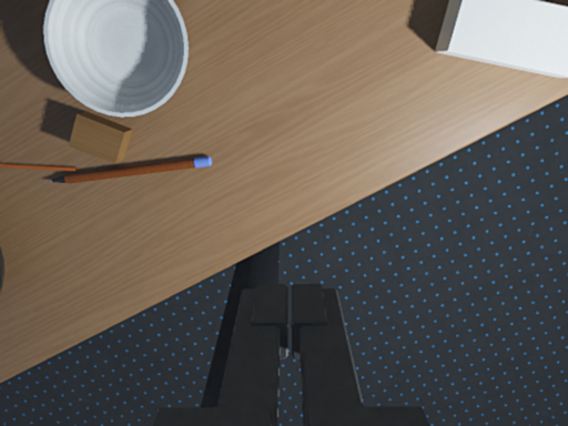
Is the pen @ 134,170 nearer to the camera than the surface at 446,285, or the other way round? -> The pen @ 134,170.
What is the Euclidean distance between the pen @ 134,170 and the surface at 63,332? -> 0.192 m.
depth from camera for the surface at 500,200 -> 1.275 m.
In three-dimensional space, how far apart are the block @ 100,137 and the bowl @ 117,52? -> 0.069 m.
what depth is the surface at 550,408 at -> 1.510 m.
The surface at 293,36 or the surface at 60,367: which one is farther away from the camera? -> The surface at 60,367.
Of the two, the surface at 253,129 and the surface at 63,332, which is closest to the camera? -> The surface at 253,129.
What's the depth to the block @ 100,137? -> 0.363 m.
